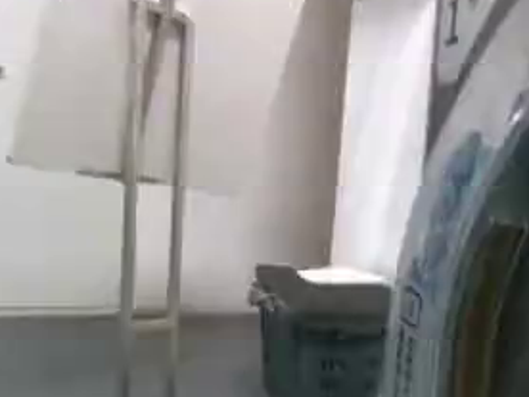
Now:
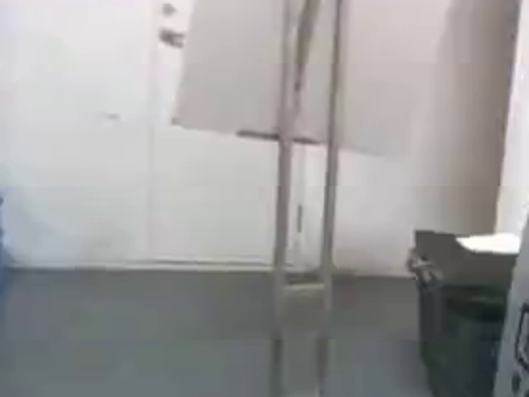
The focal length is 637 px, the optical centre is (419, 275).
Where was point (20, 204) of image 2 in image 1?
out of view
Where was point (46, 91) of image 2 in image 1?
out of view
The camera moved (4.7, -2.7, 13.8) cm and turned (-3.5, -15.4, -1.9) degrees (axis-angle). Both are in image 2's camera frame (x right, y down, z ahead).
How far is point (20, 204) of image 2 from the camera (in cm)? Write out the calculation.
In image 1: out of view, so can't triangulate
Estimated depth ≈ 279.9 cm
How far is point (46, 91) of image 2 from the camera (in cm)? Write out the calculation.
In image 1: out of view, so can't triangulate
Estimated depth ≈ 278.4 cm
